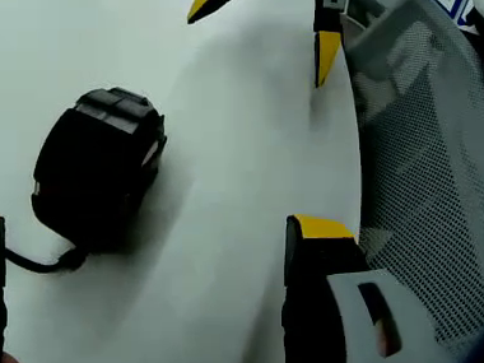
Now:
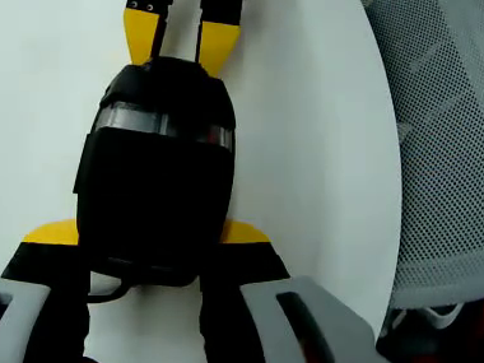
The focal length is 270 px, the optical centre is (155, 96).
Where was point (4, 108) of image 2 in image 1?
[26, 116]
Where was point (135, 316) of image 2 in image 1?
[56, 296]
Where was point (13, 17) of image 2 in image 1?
[56, 55]
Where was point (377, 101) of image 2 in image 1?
[346, 192]
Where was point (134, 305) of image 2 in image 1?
[59, 286]
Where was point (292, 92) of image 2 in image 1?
[257, 167]
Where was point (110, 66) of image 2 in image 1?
hidden
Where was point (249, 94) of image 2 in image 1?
[216, 160]
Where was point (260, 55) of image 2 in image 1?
[237, 133]
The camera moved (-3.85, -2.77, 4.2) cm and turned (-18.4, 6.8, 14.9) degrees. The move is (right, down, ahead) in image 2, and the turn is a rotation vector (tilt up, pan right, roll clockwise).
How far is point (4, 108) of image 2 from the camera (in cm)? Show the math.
In image 1: (26, 116)
Lens distortion: too large to triangulate
Depth ~ 17.3 cm
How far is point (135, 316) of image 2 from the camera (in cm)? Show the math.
In image 1: (56, 296)
Lens distortion: too large to triangulate
Depth ~ 11.2 cm
